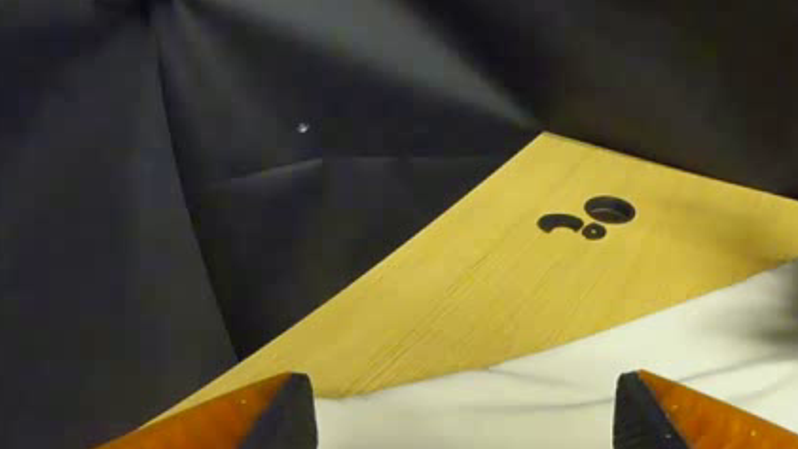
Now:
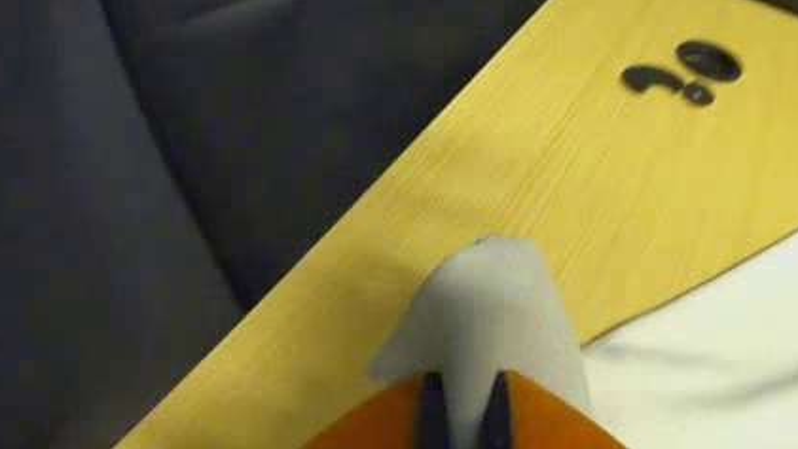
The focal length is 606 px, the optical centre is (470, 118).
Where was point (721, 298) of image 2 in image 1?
[583, 356]
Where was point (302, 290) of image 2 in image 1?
[303, 340]
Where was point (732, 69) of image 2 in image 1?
[627, 213]
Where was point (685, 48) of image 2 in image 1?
[592, 201]
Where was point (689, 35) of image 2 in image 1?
[598, 192]
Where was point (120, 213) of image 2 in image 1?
[165, 315]
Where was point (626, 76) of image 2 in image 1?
[540, 222]
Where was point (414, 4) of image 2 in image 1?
[402, 174]
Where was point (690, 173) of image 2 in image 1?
[577, 282]
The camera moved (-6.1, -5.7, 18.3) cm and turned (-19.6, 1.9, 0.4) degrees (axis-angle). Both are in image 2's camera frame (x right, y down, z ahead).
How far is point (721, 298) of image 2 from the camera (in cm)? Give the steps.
Match in image 1: (583, 356)
Lens distortion: too large to triangulate
Depth ≈ 28.8 cm
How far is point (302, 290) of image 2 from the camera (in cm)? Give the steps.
Match in image 1: (303, 340)
Lens distortion: too large to triangulate
Depth ≈ 29.0 cm
